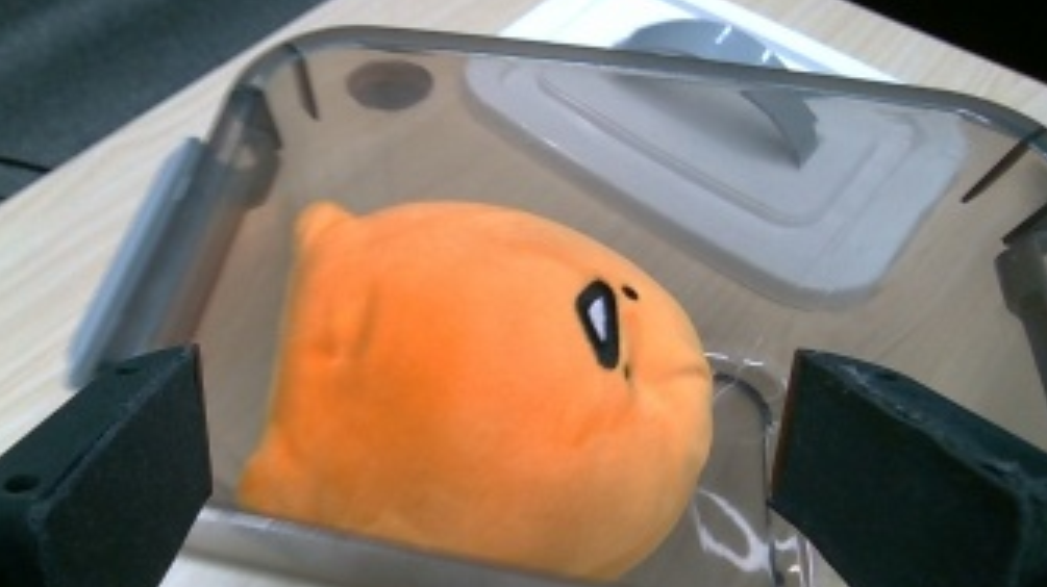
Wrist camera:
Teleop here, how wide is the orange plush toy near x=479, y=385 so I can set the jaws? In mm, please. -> roughly 127 millimeters
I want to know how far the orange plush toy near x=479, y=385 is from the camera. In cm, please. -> roughly 17.2 centimeters
